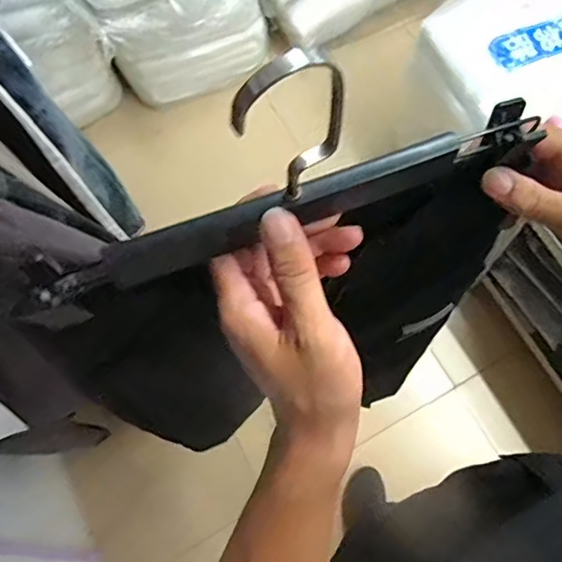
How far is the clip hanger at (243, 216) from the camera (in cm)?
27.0
